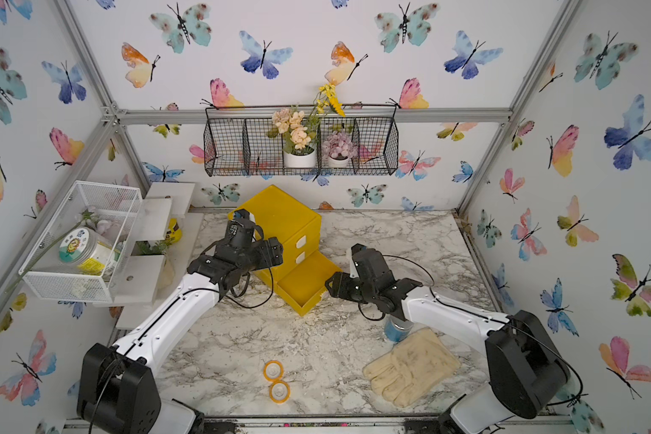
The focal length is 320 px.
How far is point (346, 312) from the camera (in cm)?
97.0
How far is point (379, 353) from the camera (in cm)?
89.3
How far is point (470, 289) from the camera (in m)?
1.022
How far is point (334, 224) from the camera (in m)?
1.199
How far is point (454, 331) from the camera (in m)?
0.542
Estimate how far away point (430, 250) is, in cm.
112.3
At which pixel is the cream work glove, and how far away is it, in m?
(400, 373), 0.847 m
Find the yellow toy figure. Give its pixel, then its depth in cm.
(174, 232), 107.9 cm
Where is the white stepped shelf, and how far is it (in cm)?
(163, 249), 95.8 cm
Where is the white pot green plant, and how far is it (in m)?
(141, 248), 0.966 m
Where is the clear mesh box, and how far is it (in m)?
(104, 219), 0.762 m
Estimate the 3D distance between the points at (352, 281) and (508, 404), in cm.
39.3
